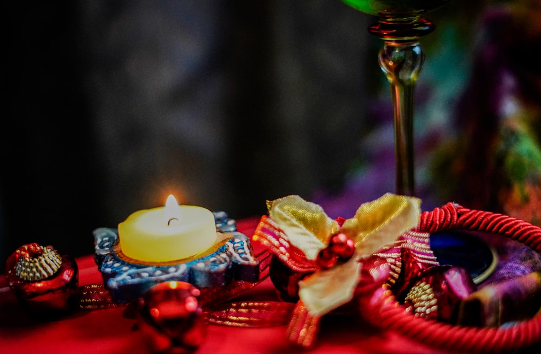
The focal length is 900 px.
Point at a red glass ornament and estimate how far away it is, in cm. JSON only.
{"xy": [42, 281], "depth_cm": 35.1}
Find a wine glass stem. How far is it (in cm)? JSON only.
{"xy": [402, 99], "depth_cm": 41.4}
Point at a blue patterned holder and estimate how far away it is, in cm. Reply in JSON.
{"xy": [186, 270], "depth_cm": 34.4}
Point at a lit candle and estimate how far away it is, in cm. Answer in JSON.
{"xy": [167, 232], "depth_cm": 35.1}
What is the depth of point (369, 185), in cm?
52.6
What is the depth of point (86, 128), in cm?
45.8
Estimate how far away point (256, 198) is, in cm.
51.7
